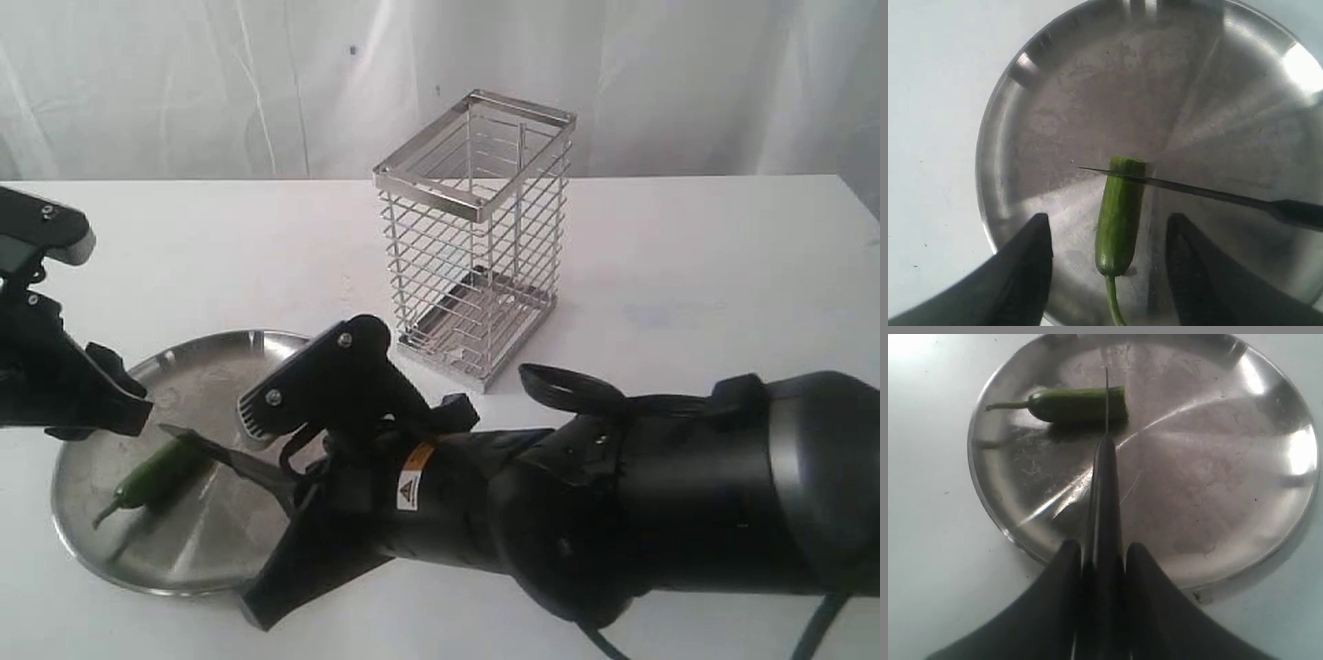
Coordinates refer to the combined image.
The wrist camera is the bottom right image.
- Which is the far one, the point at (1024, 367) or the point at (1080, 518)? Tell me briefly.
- Farther: the point at (1024, 367)
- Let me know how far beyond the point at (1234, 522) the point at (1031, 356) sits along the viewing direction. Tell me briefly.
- Depth difference is 8.5 centimeters.
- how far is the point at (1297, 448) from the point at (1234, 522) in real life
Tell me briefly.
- I'd say 7.7 centimeters.
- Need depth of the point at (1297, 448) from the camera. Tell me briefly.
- Around 25.2 centimeters.
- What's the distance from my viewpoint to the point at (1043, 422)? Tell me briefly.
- It's roughly 28.6 centimeters from the lens.
